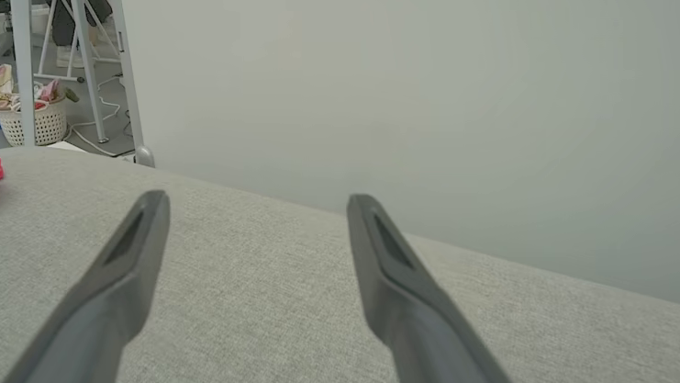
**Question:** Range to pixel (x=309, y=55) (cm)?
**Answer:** About 57.5 cm

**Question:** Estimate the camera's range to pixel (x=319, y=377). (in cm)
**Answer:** About 24.0 cm

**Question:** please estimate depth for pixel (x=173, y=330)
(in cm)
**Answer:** About 25.5 cm

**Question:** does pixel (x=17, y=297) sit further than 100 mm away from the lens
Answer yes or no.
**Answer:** Yes

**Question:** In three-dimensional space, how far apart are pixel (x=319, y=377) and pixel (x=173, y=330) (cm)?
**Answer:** About 8.7 cm

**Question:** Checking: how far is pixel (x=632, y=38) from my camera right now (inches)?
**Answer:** About 17.4 in

